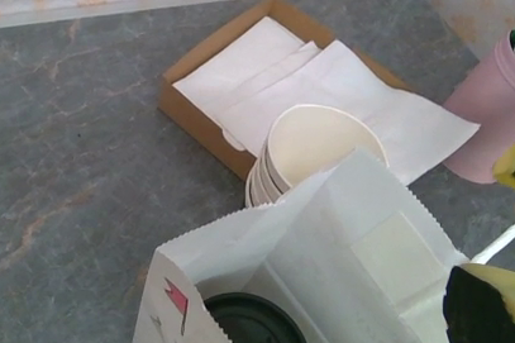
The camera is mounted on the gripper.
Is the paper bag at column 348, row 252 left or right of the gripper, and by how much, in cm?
right: 8.1 cm
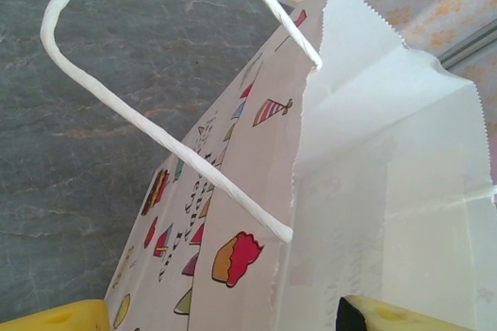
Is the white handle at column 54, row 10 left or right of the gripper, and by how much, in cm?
left: 4.7 cm
